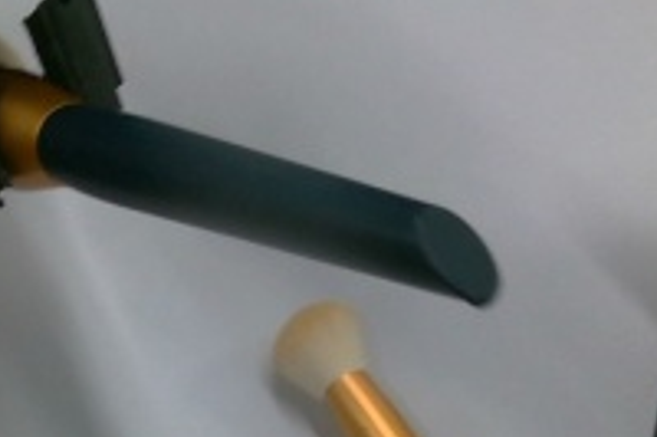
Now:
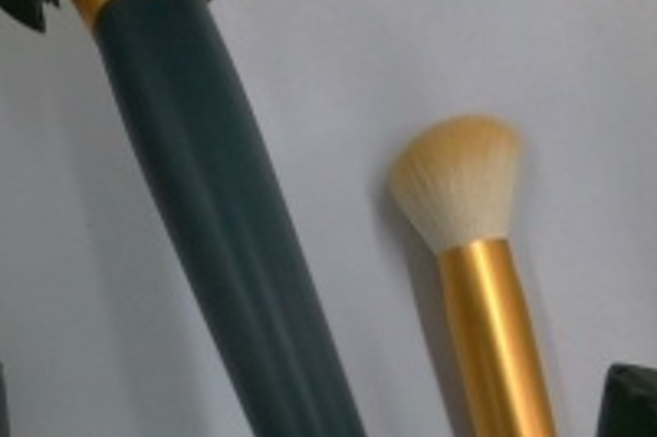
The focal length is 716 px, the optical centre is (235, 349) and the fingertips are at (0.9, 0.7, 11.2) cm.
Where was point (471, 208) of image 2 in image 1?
[332, 353]
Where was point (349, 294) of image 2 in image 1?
out of view
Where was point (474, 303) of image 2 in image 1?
[358, 417]
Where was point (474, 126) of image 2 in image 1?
[316, 305]
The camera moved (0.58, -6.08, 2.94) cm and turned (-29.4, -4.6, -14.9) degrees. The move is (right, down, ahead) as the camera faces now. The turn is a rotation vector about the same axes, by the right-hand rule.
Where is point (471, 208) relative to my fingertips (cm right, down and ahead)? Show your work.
Match in image 1: (332, 353)
Lens distortion: small
Without the rotation = (332, 353) rotated by (29.4, 4.6, 14.9) degrees = (457, -8)
Parallax in y = -8 - 208 = -216 px
Pixels from centre = -8 - 349 = -357 px
Depth = (focal length · move down - pixels from centre · move ahead) / parallax = (716 · (-6.08) - (-357) · 2.94) / (-216) = (-4353.28 - (-1049.58)) / (-216) = -3303.7 / (-216) = 15.3 cm
Right of the camera = (x - centre x) · depth / focal length = (471 - 235) · 15.3 / 716 = 5.0 cm
Down from the camera = (y - centre y) · depth / focal length = (208 - 349) · 15.3 / 716 = -3.0 cm
Offset = (right, down, depth) - fingertips = (5.0, -3.0, 15.3) - (0.9, 0.7, 11.2) = (4.1, -3.7, 4.1) cm
Between the fingers? no
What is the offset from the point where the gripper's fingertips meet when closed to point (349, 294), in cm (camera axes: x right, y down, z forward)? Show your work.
Match in image 1: out of view, so can't triangulate
Depth ≈ 17.6 cm
Right of the camera = (x - centre x) · depth / focal length = (349 - 235) · 17.6 / 716 = 2.8 cm
Down from the camera = (y - centre y) · depth / focal length = (294 - 349) · 17.6 / 716 = -1.4 cm
Offset = (right, down, depth) - fingertips = (2.8, -1.4, 17.6) - (0.9, 0.7, 11.2) = (1.9, -2.1, 6.4) cm
Between the fingers? no
